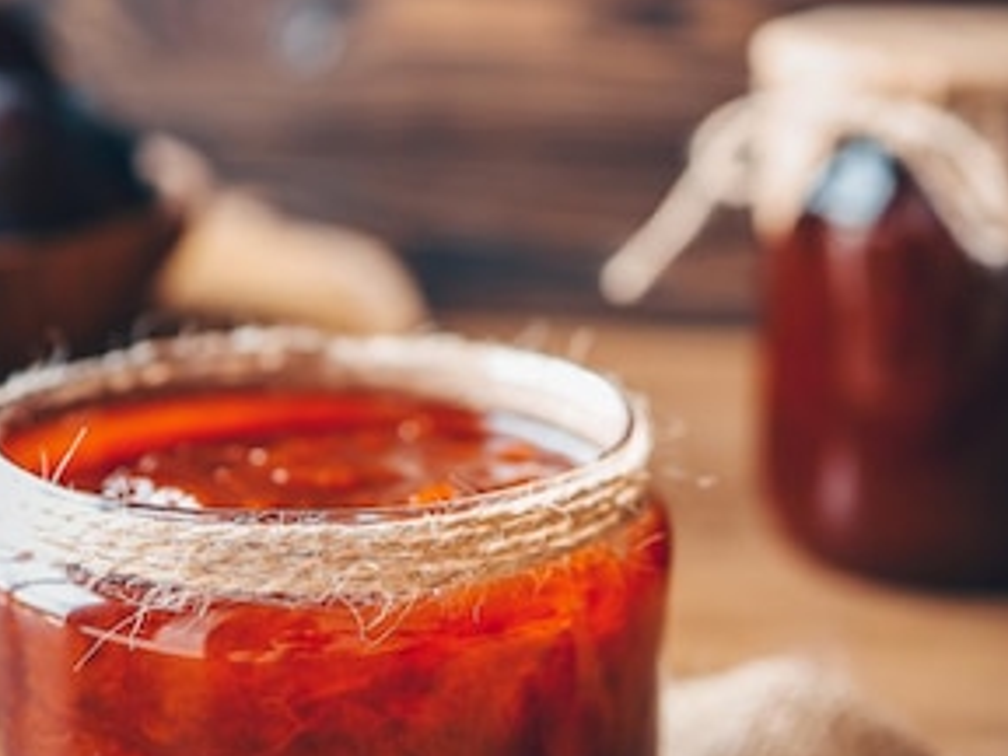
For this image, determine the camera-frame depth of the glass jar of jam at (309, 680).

16.2 inches

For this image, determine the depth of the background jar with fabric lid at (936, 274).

24.2 inches

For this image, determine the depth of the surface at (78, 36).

33.1 inches

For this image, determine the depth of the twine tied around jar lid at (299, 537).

16.2 inches

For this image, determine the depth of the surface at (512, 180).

32.6 inches

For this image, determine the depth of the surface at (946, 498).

24.7 inches

